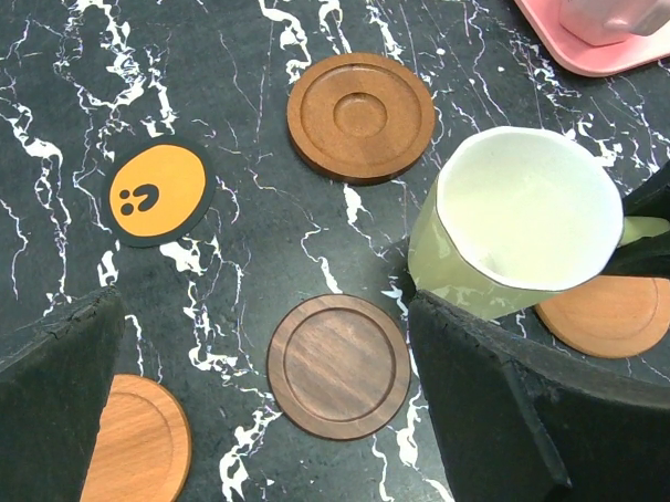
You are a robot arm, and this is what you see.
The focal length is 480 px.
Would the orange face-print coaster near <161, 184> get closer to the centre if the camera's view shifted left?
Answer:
Yes.
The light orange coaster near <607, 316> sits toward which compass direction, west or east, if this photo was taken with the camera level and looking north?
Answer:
East.
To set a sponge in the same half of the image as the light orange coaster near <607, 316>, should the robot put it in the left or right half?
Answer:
Right.
